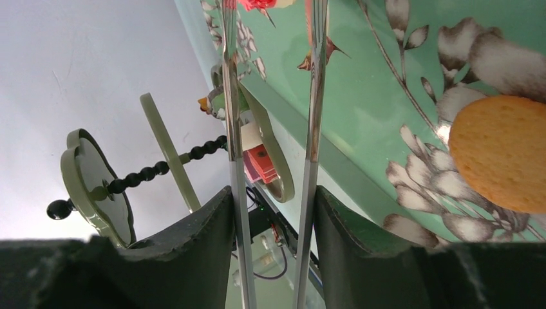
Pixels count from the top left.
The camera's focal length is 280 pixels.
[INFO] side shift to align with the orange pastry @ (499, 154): 0.081 m to the right
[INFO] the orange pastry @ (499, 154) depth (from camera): 0.098 m
